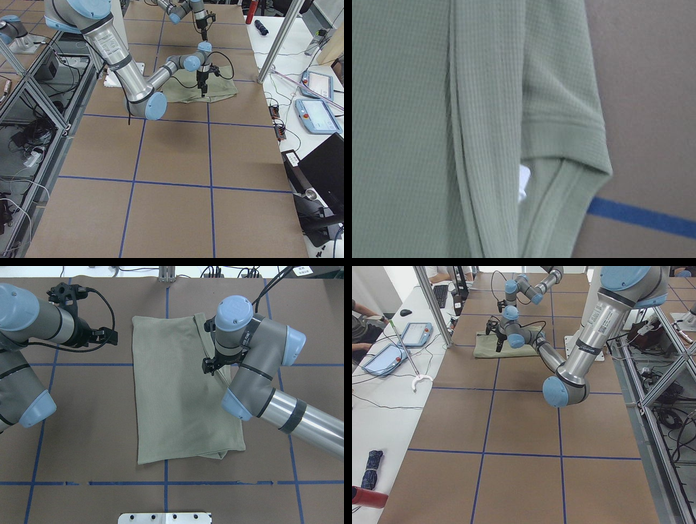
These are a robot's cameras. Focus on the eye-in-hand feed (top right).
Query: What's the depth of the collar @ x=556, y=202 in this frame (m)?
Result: 0.198
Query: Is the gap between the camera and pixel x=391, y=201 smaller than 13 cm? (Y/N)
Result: N
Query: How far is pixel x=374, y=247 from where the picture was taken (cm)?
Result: 18.0
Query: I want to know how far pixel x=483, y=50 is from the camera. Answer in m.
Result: 0.182
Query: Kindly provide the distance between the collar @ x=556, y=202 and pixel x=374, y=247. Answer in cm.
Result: 9.5
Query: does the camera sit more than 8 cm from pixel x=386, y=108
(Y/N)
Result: Y
